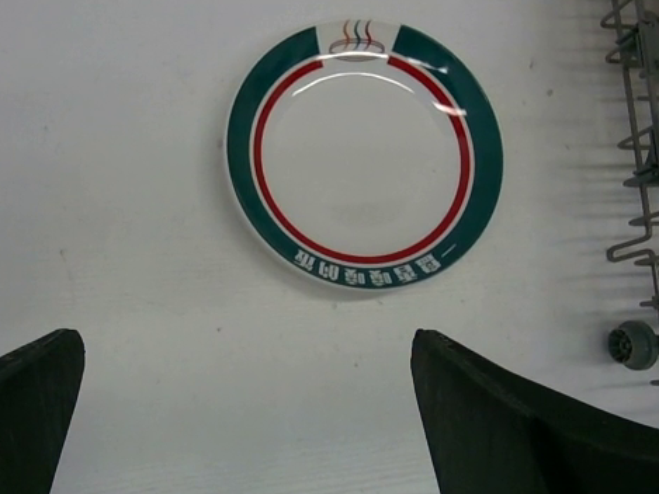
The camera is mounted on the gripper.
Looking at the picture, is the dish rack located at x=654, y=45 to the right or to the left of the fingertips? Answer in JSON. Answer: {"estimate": "right"}
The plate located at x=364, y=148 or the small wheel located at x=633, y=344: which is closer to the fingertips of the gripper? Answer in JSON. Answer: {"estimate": "plate"}
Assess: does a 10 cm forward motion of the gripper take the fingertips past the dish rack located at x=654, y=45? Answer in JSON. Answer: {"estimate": false}
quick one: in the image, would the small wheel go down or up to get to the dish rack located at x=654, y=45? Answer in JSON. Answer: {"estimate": "up"}
